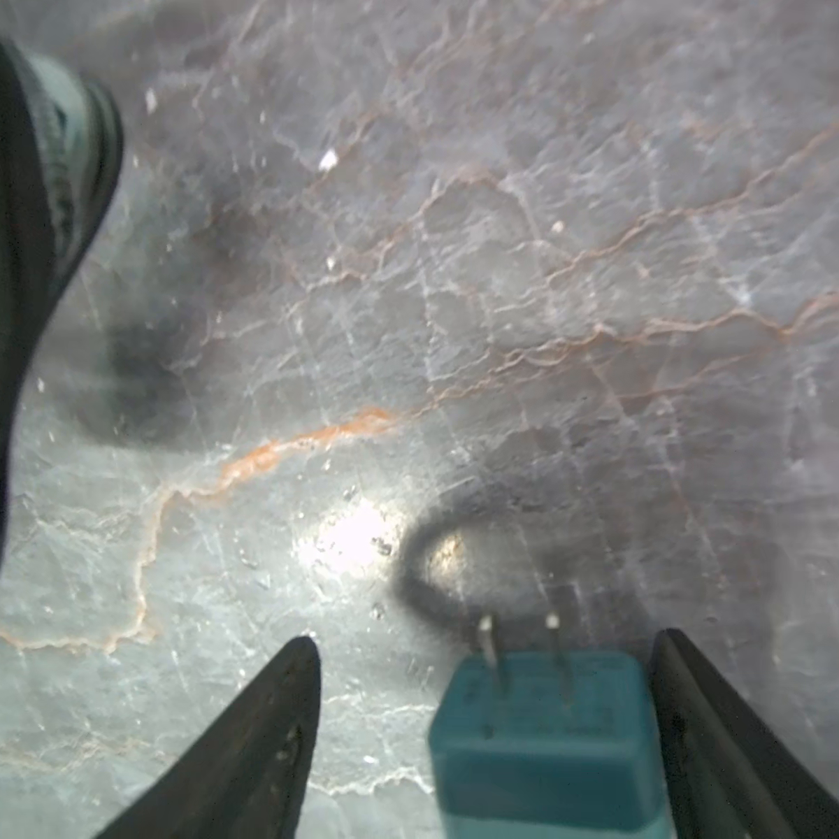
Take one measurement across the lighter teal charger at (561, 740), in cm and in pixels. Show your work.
Physical span ≈ 4.2 cm
Edge pixels: (428, 740), (658, 740)
Span in pixels = 658 − 428 = 230 px
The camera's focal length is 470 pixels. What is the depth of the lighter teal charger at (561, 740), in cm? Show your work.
Depth = focal length × physical span / span in pixels = 470 × 4.2 / 230 = 8.6 cm
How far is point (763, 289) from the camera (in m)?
0.086
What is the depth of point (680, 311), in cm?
9.0
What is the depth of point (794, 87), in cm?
8.1
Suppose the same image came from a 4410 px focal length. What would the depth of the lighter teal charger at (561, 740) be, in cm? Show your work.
Depth = focal length × physical span / span in pixels = 4410 × 4.2 / 230 = 80.5 cm
